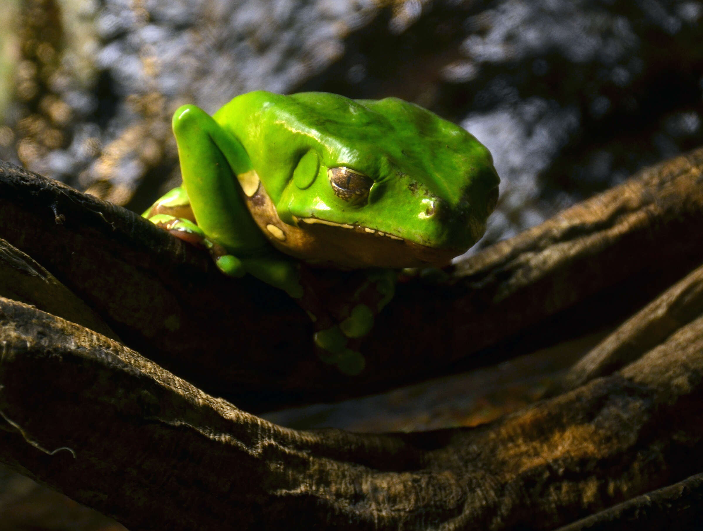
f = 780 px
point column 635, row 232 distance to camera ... 249 mm
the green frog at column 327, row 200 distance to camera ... 173 mm
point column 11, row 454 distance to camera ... 133 mm
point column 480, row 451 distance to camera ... 193 mm
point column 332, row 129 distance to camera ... 176 mm
